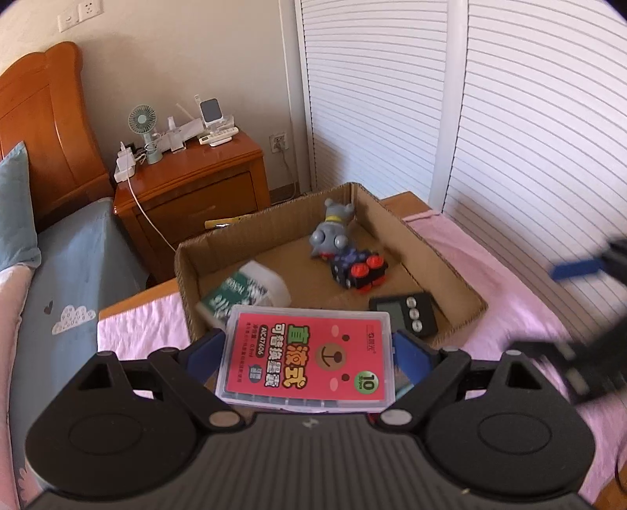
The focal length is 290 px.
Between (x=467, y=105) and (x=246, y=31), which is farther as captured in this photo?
(x=246, y=31)

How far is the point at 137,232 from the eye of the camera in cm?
77.1

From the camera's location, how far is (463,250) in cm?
38.0

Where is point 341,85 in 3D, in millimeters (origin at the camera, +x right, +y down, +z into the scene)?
(106, -612, 873)

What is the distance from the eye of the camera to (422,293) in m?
0.306

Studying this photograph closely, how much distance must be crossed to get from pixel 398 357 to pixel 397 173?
0.797m

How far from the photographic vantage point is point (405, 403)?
0.065 meters

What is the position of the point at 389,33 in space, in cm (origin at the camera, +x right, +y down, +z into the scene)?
(20.4, -59.0, 56.0)

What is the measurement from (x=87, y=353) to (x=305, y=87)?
1194mm

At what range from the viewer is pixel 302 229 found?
0.401 meters

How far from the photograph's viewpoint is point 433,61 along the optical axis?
1.635 feet

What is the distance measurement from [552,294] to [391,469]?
62.2 centimetres

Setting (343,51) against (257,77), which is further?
(257,77)

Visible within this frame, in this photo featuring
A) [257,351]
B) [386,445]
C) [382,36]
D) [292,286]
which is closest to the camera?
[386,445]

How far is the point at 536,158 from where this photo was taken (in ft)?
1.244

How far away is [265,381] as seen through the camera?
0.129m

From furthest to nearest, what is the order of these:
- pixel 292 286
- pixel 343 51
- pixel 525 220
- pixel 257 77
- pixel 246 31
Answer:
pixel 257 77
pixel 246 31
pixel 343 51
pixel 525 220
pixel 292 286

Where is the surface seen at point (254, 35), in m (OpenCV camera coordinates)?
(-0.219, -0.894, 0.880)

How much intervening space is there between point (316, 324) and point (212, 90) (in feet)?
3.745

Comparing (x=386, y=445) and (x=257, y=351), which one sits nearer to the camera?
(x=386, y=445)

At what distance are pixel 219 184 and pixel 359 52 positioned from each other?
0.591 m

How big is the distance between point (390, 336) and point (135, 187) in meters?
0.871

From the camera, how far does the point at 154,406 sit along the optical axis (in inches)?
2.31
